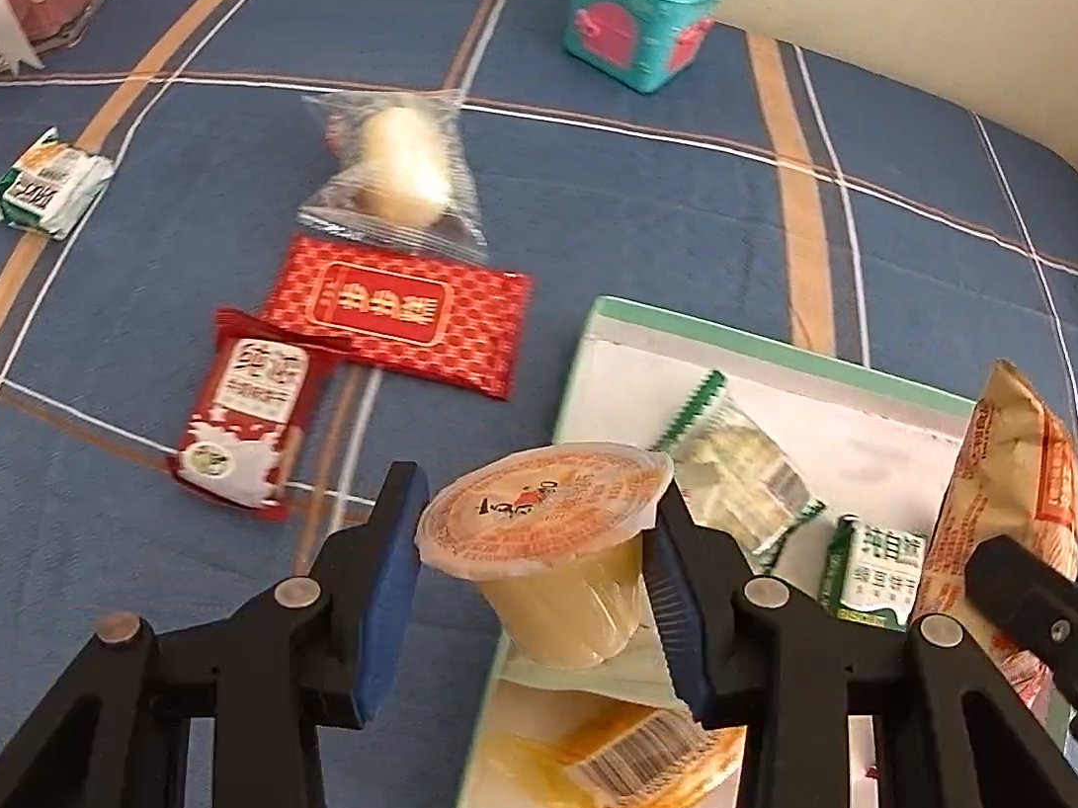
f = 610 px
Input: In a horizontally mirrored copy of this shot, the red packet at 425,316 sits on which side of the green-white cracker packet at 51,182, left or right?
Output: Left.
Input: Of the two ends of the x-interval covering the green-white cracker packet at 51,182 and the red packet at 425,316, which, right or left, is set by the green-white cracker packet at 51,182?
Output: Left.
